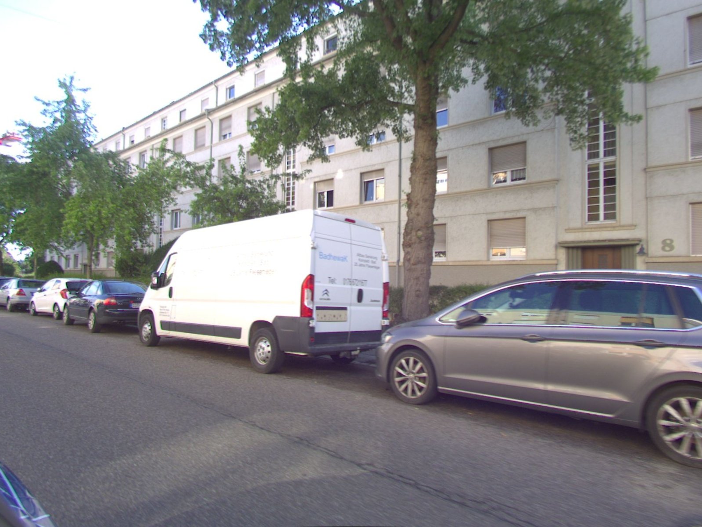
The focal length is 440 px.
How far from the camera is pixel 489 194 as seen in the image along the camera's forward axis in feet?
60.4

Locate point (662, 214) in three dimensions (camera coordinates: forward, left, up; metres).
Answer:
(14.46, -10.32, 1.57)

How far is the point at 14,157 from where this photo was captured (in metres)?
26.6

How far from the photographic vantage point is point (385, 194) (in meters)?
22.1

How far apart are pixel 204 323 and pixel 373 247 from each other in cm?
329

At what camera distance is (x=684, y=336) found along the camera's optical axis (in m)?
3.59

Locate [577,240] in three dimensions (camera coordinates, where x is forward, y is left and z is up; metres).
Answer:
(15.92, -8.26, 0.79)

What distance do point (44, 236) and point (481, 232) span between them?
24698mm

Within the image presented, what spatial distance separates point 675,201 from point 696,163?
50.1 inches

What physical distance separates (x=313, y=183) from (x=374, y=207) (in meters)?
4.96

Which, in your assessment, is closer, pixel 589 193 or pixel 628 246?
pixel 628 246

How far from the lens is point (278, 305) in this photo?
6.57m

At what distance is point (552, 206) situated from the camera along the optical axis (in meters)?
16.8

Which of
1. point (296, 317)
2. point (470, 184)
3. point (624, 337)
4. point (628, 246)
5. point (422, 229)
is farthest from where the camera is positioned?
point (470, 184)

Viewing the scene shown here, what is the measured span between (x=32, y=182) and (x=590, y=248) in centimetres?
2861

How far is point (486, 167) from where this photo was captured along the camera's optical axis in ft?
61.0

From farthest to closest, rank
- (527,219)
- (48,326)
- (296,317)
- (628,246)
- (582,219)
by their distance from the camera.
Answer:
(527,219), (582,219), (628,246), (48,326), (296,317)

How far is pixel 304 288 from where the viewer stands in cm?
617

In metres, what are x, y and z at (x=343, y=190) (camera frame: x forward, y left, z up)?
(24.07, 0.42, 3.91)

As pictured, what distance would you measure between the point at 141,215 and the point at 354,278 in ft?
85.4

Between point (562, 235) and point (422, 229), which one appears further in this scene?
point (562, 235)

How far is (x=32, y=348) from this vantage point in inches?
341

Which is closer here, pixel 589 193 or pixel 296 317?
pixel 296 317
